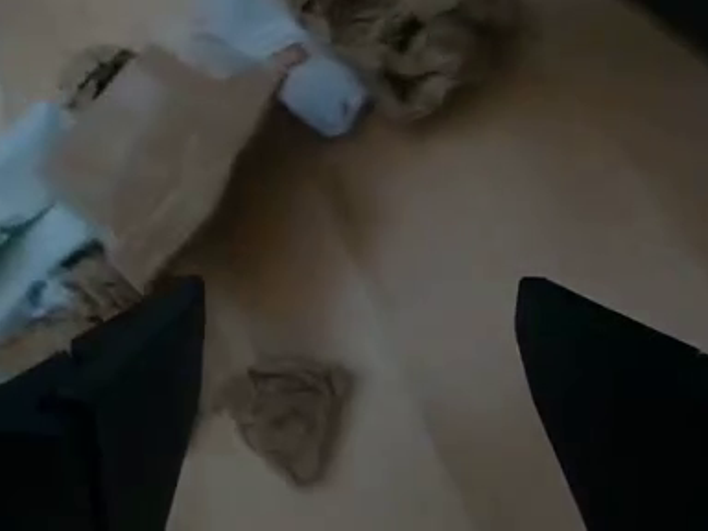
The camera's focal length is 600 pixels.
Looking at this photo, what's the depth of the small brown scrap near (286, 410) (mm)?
178
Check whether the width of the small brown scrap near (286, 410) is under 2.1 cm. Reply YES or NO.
NO.
